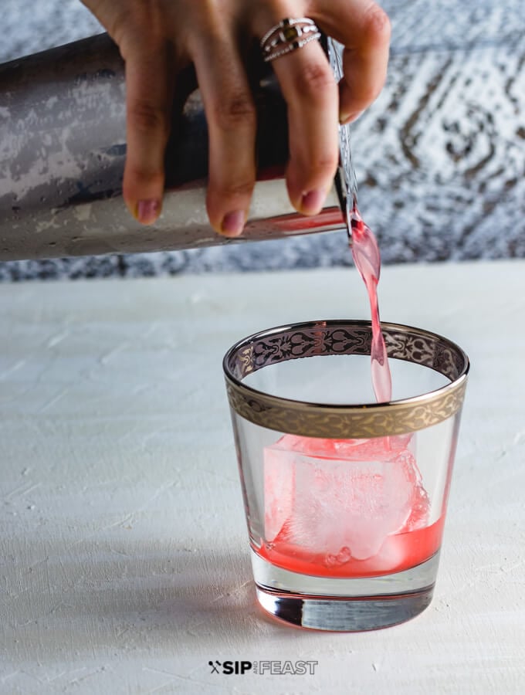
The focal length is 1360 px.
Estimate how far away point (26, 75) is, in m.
0.512
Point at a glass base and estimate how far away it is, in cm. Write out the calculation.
Location: (344, 596)
Edges: (258, 596), (431, 598)
Span in pixels = sqrt((431 - 258)^2 + (598 - 596)^2) = 173 px
True span: about 6.3 cm
Depth = focal length * true span / span in pixels = 1360 * 6.3 / 173 = 49.5 cm
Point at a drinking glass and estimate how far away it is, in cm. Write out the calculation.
Location: (343, 468)
Edges: (339, 320), (346, 630)
Span in pixels = sqrt((346 - 339)^2 + (630 - 320)^2) = 310 px
True span: about 11.2 cm
Depth = focal length * true span / span in pixels = 1360 * 11.2 / 310 = 49.1 cm
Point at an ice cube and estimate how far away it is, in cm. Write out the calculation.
Location: (341, 493)
Edges: (265, 496), (425, 492)
Span in pixels = sqrt((425 - 265)^2 + (496 - 492)^2) = 160 px
True span: about 5.7 cm
Depth = focal length * true span / span in pixels = 1360 * 5.7 / 160 = 48.5 cm
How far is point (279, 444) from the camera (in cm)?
48.4
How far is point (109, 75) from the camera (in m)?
0.494
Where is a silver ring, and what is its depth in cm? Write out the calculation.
Location: (288, 37)
Edges: (262, 50), (315, 24)
Span in pixels = sqrt((315 - 262)^2 + (50 - 24)^2) = 59 px
True span: about 2.0 cm
Depth = focal length * true span / span in pixels = 1360 * 2.0 / 59 = 46.1 cm
